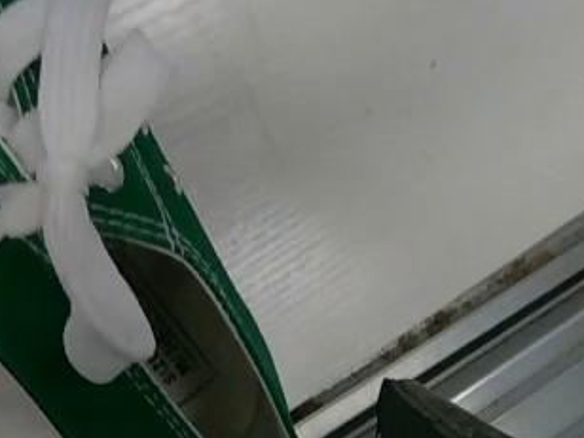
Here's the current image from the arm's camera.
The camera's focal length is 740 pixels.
<question>Is there a metal rail in this image? (yes/no)</question>
<answer>yes</answer>
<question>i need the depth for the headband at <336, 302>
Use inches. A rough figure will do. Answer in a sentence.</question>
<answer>I can't see the headband here.</answer>
<question>How far away does the point at <300, 401> sit from the point where this was shot? Use inches. A rough figure will do. Answer in a sentence.</question>
<answer>From the look of it, the point at <300, 401> is 10 in from the camera.</answer>
<question>How far does the point at <459, 110> lie from the point of view of this shot? Use inches. A rough figure will do. Answer in a sentence.</question>
<answer>The camera is separated from the point at <459, 110> by 11 in.</answer>
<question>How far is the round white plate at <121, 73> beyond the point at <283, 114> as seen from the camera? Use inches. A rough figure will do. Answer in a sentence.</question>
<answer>I don't see the round white plate anywhere in the frame.</answer>
